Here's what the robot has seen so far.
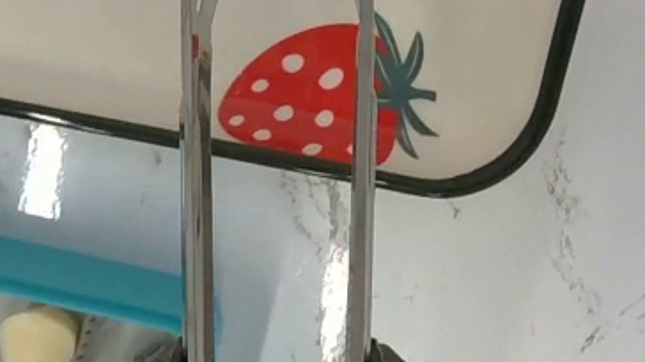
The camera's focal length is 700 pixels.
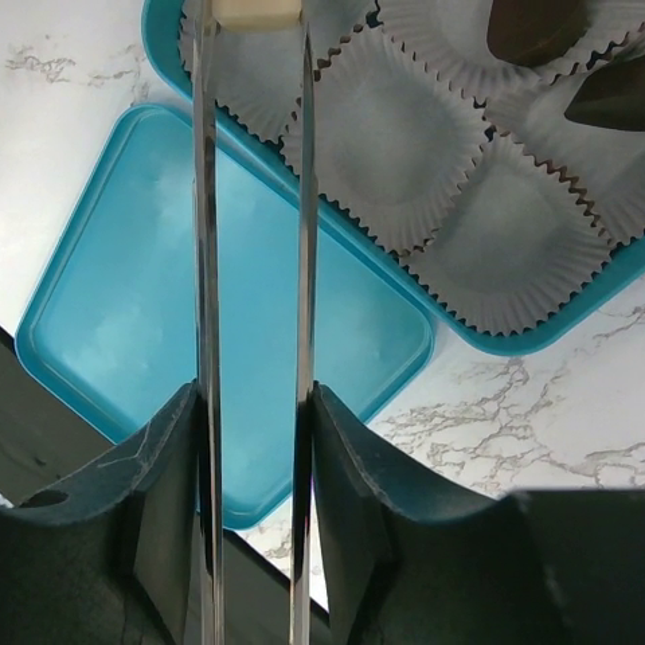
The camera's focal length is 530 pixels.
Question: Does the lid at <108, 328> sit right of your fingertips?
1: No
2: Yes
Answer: 1

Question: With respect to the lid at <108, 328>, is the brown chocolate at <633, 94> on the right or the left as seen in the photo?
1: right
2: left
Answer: 1

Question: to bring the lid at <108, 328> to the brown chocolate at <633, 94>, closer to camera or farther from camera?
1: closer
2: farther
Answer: 1

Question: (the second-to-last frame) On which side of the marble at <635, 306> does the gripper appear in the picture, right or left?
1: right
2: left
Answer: 2

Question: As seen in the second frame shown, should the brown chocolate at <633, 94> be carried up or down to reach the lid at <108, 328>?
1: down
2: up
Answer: 1

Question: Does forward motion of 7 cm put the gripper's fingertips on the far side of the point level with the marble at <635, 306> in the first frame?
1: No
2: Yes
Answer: 1

